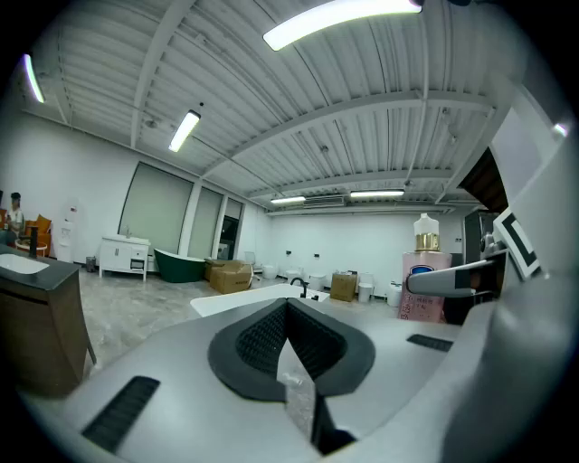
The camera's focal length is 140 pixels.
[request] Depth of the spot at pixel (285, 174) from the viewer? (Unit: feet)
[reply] 10.2 ft
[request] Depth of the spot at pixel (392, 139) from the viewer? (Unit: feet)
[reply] 4.9 ft
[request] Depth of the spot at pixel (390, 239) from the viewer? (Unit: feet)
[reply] 10.7 ft
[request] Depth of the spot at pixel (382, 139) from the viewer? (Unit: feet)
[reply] 5.1 ft
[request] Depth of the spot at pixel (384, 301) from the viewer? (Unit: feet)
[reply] 9.6 ft
